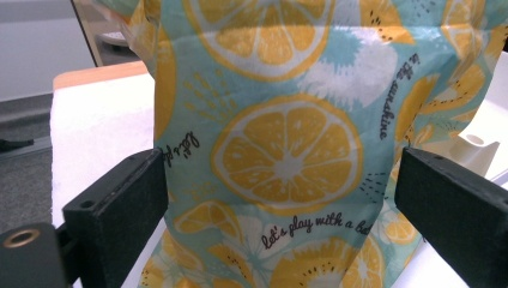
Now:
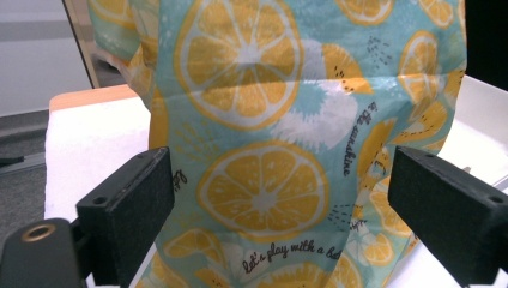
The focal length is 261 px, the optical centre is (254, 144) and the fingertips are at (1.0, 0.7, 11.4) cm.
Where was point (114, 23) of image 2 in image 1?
out of view
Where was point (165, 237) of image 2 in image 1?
[176, 211]
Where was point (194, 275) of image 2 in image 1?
[208, 251]
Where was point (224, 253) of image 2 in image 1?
[241, 227]
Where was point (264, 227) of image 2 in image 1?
[286, 198]
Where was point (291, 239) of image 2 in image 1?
[317, 212]
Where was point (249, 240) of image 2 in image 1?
[269, 213]
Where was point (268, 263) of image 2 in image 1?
[290, 238]
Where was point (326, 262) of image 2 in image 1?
[355, 237]
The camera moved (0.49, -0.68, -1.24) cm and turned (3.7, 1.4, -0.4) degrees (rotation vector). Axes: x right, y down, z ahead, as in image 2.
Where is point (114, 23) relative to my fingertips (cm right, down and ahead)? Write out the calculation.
Match in image 1: out of view, so can't triangulate
Depth by eye: about 12.6 cm
Right of the camera = (x - centre x) * depth / focal length = (114 - 254) * 12.6 / 261 = -6.8 cm
Down from the camera = (y - centre y) * depth / focal length = (23 - 144) * 12.6 / 261 = -5.8 cm
From the fingertips = (right, down, depth) - fingertips = (-6.8, -5.8, 12.6) - (1.0, 0.7, 11.4) = (-7.8, -6.5, 1.2) cm
Between the fingers? no
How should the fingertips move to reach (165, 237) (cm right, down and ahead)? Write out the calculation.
Match in image 1: (176, 211)
Lens distortion: small
Without the rotation = (176, 211) rotated by (-3.7, -1.4, 0.4) degrees = (167, 229)
Parallax in y = 229 - 237 = -8 px, too small to triangulate
Depth by eye: about 11.5 cm
Right of the camera = (x - centre x) * depth / focal length = (165 - 254) * 11.5 / 261 = -3.9 cm
Down from the camera = (y - centre y) * depth / focal length = (237 - 144) * 11.5 / 261 = 4.1 cm
From the fingertips = (right, down, depth) - fingertips = (-3.9, 4.1, 11.5) - (1.0, 0.7, 11.4) = (-4.9, 3.4, 0.1) cm
Between the fingers? no
